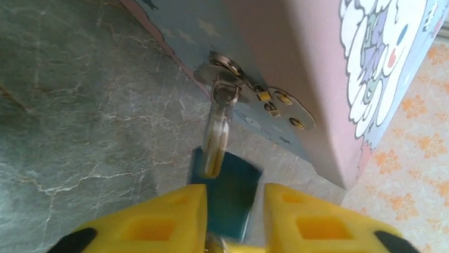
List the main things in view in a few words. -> Decorated box, metal fitting, dark teal square, yellow gripper fingers, grey surface, orange floral pattern
Depth reading at the spot located at [227, 177], in millimeters? Roughly is fine. -> 94
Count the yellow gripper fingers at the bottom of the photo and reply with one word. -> Two
Compute the up-down displacement of the spot located at [227, 177] from the gripper's pointing axis in the tool frame. Report lengths in millimeters. Roughly is fine. -> up by 5
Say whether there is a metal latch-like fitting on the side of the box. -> Yes, there is.
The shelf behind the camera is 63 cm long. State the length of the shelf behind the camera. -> 63 cm
